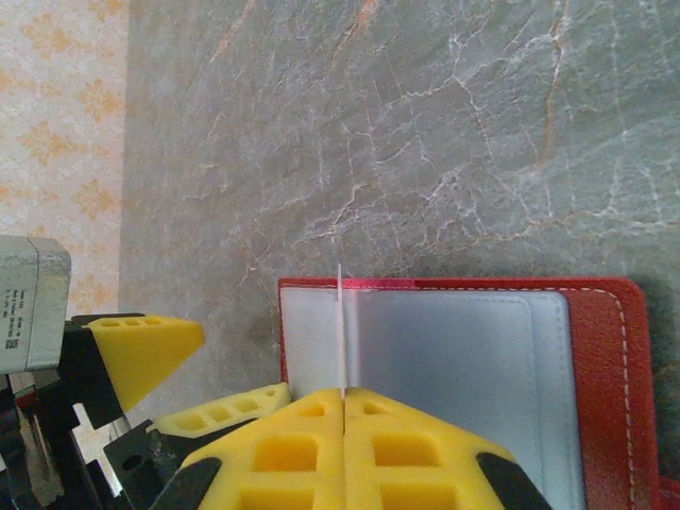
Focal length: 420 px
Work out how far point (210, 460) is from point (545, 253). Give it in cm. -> approximately 8.9 cm
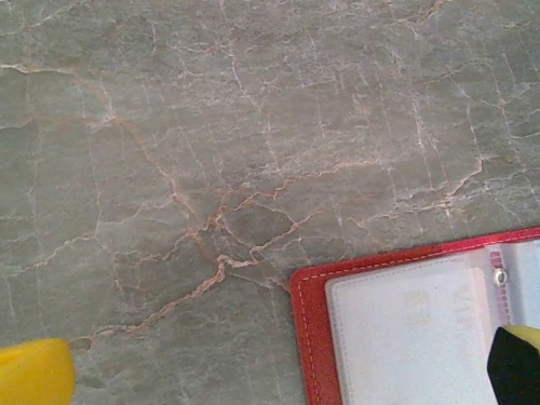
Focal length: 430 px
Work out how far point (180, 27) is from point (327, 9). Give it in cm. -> approximately 5.5 cm
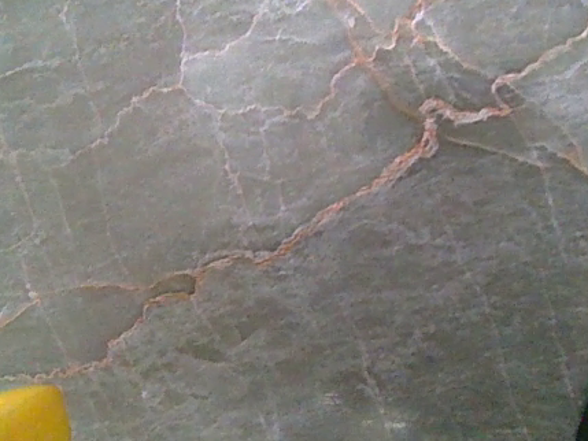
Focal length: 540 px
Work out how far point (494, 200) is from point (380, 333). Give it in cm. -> approximately 3.1 cm
